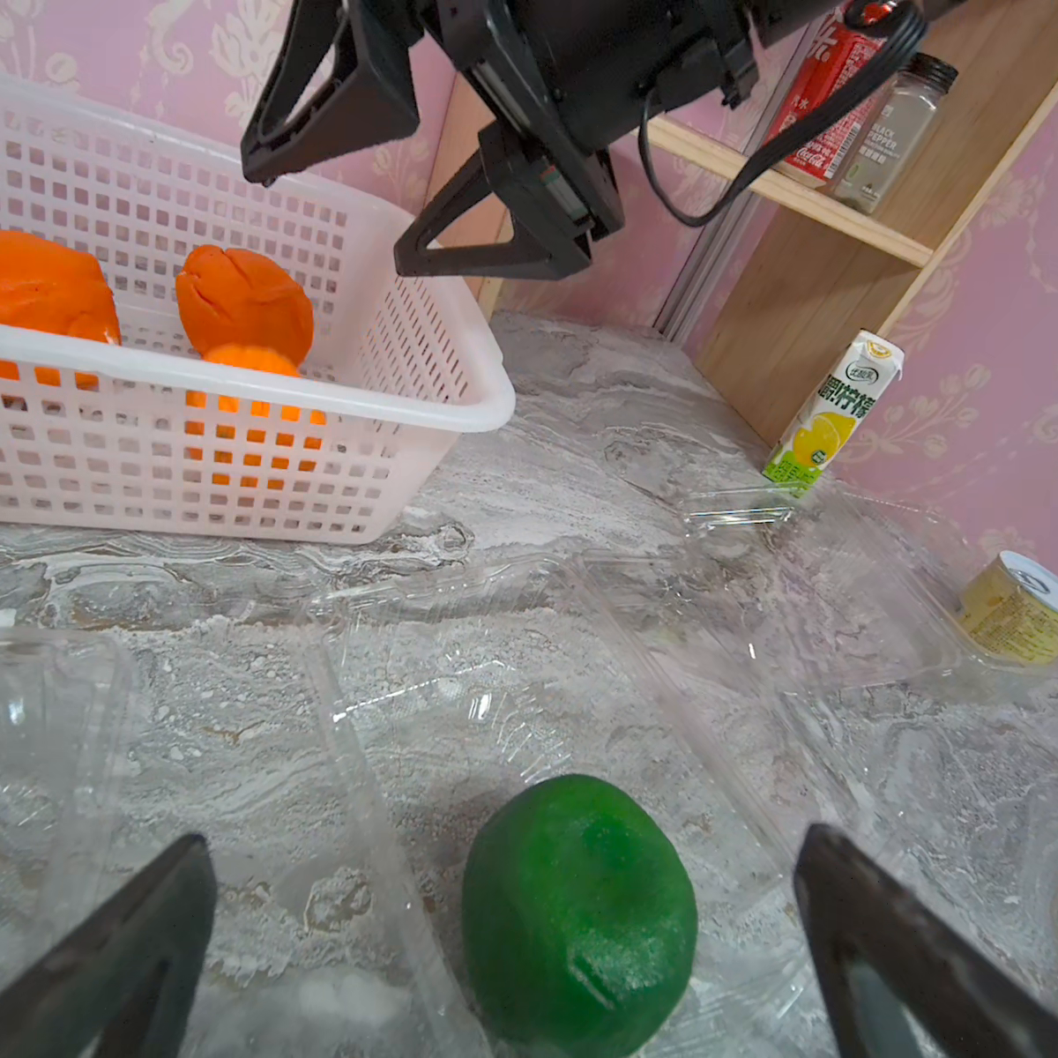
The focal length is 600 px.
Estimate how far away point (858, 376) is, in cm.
52.2
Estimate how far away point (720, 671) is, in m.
0.349
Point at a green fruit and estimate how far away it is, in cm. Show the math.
Position in the image: (577, 883)
Edge pixels: (463, 916), (696, 916)
Apparent size = 696 − 463 = 233 px
True size ≈ 6.8 cm
Depth = focal length × true size ÷ apparent size = 600 × 6.8 ÷ 233 = 17.5 cm
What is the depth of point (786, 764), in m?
0.314
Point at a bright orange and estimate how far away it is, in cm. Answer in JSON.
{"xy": [18, 280], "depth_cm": 25.4}
